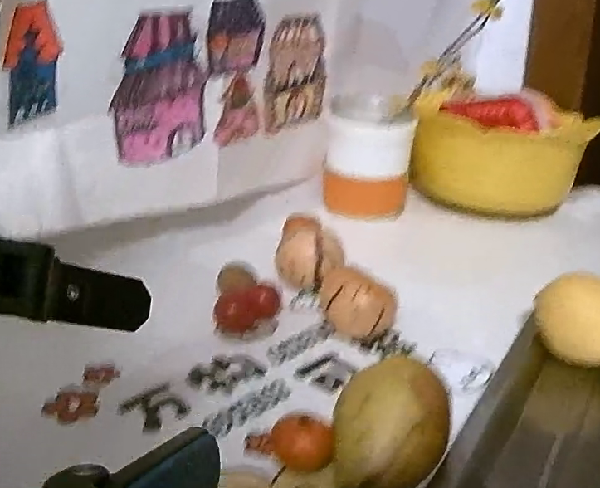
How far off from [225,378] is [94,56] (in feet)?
0.769

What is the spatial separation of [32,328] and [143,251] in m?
0.123

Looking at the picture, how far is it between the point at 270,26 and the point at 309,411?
1.054ft

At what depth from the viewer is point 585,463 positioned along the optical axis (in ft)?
0.860

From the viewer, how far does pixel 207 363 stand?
351 millimetres

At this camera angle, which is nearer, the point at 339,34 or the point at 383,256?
the point at 383,256

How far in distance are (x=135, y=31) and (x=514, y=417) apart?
0.348 meters

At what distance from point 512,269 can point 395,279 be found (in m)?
0.101

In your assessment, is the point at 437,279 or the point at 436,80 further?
the point at 436,80

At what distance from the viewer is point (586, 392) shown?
1.047 feet

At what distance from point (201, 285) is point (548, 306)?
237 millimetres

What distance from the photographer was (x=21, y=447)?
272 millimetres

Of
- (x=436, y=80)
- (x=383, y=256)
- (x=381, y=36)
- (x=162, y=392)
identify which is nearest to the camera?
(x=162, y=392)

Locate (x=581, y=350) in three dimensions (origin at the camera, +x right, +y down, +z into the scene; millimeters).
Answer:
(162, 62, 331)

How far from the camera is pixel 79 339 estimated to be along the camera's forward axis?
0.368 metres

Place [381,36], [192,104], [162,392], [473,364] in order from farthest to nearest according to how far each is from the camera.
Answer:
[381,36]
[192,104]
[473,364]
[162,392]

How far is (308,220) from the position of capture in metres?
0.508

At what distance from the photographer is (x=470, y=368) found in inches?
13.78

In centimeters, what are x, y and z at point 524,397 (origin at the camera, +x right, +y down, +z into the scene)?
(12.0, 8.4, 31.4)

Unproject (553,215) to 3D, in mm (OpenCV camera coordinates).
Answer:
(263, -32, 609)

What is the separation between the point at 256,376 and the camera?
13.38 inches

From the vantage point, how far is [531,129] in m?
0.543

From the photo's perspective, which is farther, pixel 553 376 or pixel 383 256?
pixel 383 256
